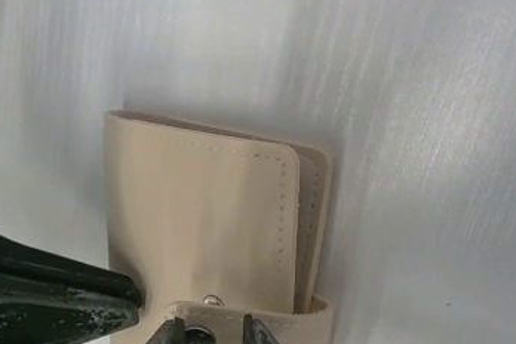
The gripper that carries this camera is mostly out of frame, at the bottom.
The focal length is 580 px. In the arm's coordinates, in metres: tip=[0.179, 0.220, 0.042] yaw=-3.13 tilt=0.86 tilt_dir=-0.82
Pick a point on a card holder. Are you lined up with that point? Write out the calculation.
Card holder: pixel (217, 211)
Going straight down, the gripper lands at: (224, 325)
Offset right in the image ≈ -0.015 m
Offset up in the image ≈ 0.027 m
Image right, in the arm's axes = (cos(yaw), sin(yaw)) = (cos(-3.13), sin(-3.13)) = (-1.000, -0.012)
Image up, in the arm's axes = (-sin(yaw), cos(yaw)) = (0.012, -1.000)
Move = offset right × image right + offset up × image up = -0.015 × (-1.000, -0.012) + 0.027 × (0.012, -1.000) = (0.015, -0.027) m
Goal = tip + move = (0.179, 0.220) + (0.015, -0.027) = (0.194, 0.193) m
Distance to move = √(0.015² + (-0.027)²) = 0.031 m
Lined up (within 0.02 m)? 0.031 ≥ 0.02, so no
